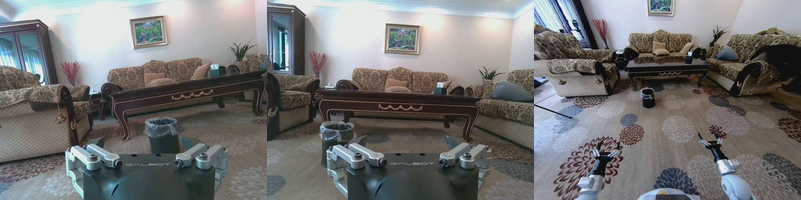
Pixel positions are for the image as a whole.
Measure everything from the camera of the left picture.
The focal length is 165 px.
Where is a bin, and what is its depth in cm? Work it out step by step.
Position in the image: (162, 134)
Edge pixels: (148, 136), (177, 134)
Size in pixels = √((177 − 148)² + (136 − 134)²) = 29 px
Actual size ≈ 20.2 cm
Depth = focal length × actual size ÷ size in pixels = 165 × 20.2 ÷ 29 = 114.9 cm
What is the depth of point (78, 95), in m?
2.181
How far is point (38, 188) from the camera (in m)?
1.041
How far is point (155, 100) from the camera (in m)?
1.696
